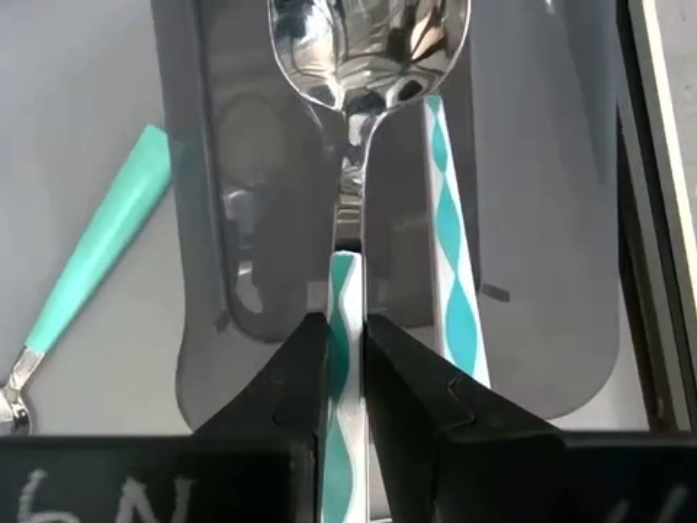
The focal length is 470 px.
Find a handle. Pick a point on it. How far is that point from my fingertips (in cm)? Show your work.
Where the fingertips would meet: at (355, 337), depth ≈ 10.9 cm
Handle: at (143, 179), depth ≈ 19.9 cm
Ahead = object depth − fingertip depth = 19.9 − 10.9 = 9.0 cm
Right of the fingertips ≈ -8.1 cm
Down from the fingertips ≈ -5.1 cm
Total distance = √(ahead² + right² + down²) = √(9.0² + (-8.1)² + (-5.1)²) = 13.1 cm
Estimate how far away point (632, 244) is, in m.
0.226
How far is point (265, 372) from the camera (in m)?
0.076
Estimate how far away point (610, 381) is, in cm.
23.6
